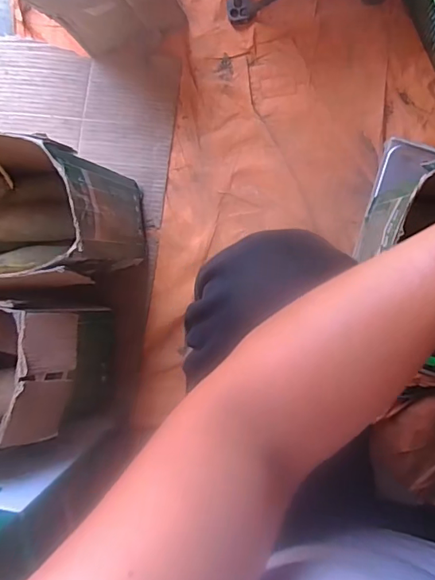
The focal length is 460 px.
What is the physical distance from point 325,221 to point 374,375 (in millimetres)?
505

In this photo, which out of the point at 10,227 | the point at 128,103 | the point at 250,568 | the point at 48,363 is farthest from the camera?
the point at 128,103

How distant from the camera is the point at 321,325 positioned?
0.250 meters

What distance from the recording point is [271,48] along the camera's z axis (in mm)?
721

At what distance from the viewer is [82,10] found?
630 mm

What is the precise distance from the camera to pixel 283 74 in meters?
0.724

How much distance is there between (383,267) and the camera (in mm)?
254

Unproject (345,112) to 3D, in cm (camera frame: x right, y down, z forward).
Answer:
(21.5, -29.9, 70.6)

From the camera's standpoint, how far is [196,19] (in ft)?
2.403

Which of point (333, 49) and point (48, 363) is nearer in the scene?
point (48, 363)

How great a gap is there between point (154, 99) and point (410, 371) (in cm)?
66.8

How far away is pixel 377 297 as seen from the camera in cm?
24.3

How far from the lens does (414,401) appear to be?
0.719 metres

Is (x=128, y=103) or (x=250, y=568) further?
(x=128, y=103)

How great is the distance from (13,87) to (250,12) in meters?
0.432

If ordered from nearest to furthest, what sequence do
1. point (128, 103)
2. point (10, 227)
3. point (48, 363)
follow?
point (48, 363) → point (10, 227) → point (128, 103)

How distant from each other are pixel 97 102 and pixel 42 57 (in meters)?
0.127

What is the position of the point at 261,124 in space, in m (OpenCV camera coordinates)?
(0.075, -0.283, 0.734)

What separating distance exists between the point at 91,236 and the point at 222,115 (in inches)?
13.05

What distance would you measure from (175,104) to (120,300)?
1.109 feet

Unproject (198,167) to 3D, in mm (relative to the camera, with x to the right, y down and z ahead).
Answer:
(-30, -210, 756)

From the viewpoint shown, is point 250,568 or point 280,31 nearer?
point 250,568

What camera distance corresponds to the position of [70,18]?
650 mm
